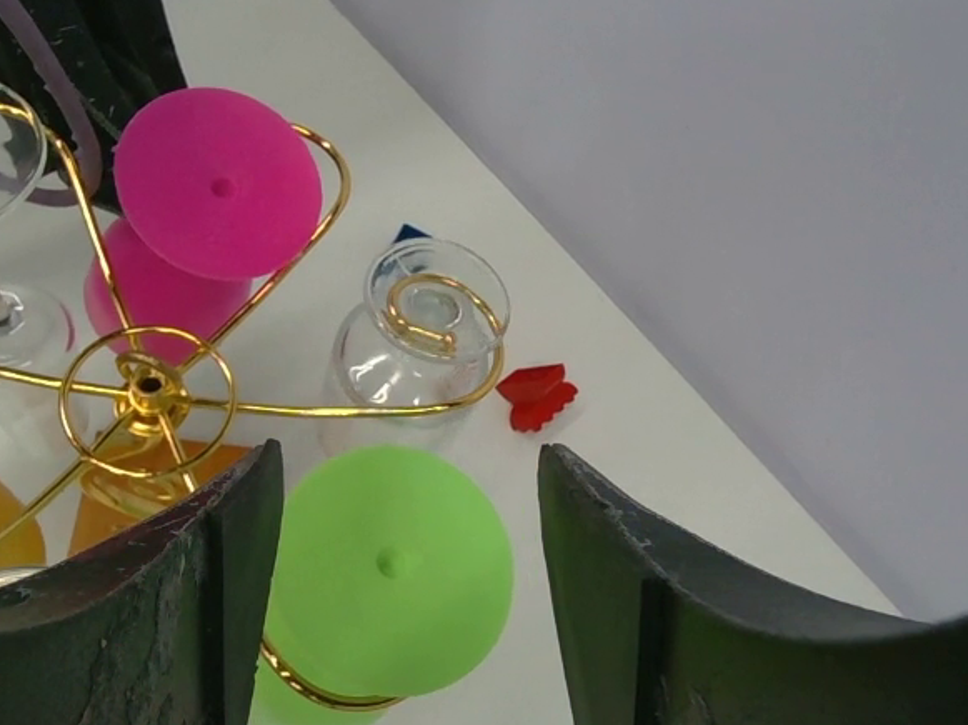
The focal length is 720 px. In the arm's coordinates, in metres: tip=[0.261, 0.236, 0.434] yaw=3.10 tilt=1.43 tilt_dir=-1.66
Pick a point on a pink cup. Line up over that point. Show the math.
Pink cup: pixel (185, 302)
Spot straight below the gripper: (337, 554)
Error right in the image ≈ -0.062 m
Error up in the image ≈ 0.139 m
Image right, in the arm's axes = (cos(yaw), sin(yaw)) = (cos(3.10), sin(3.10)) = (-0.999, 0.042)
Image up, in the arm's axes = (-sin(yaw), cos(yaw)) = (-0.042, -0.999)
Move = error right * image right + error up * image up = -0.062 * (-0.999, 0.042) + 0.139 * (-0.042, -0.999) = (0.056, -0.141) m
New position = tip + move = (0.261, 0.236) + (0.056, -0.141) = (0.317, 0.095) m
Length of the move = sqrt(0.056^2 + (-0.141)^2) = 0.152 m
Lined up to begin with (within 0.02 m)? 0.152 >= 0.02, so no
